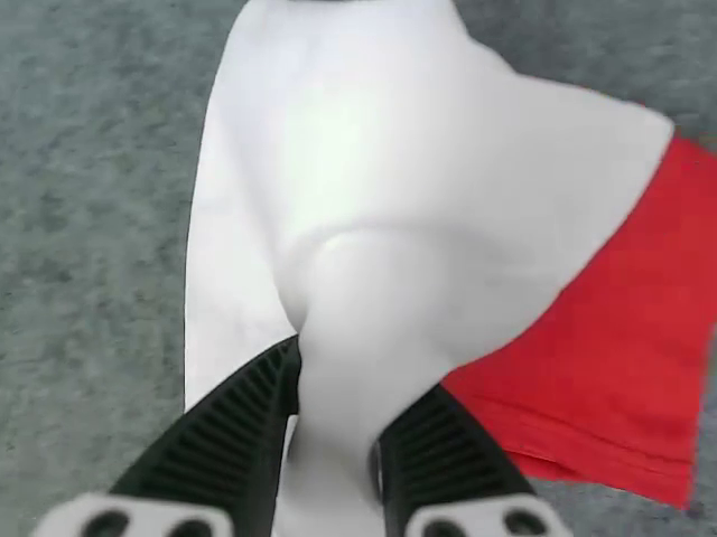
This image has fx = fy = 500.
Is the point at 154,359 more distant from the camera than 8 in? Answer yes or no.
Yes
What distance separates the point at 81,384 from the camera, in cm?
27.7
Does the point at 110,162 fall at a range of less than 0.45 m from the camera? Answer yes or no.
Yes
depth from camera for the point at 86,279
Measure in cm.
27.8
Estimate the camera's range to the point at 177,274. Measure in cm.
28.4
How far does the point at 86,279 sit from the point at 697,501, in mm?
389
